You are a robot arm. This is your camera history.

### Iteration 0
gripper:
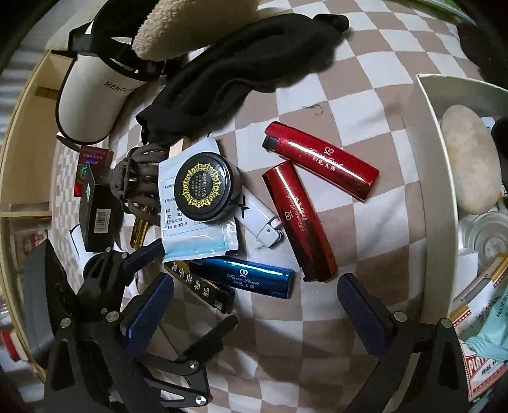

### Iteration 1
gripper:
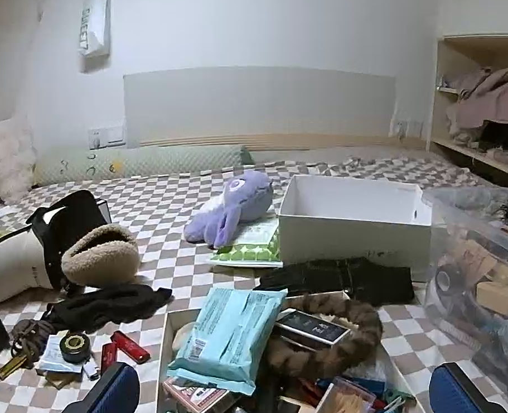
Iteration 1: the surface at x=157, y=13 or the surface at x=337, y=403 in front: The surface at x=337, y=403.
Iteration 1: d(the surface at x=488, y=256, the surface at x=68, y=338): 59.2 centimeters.
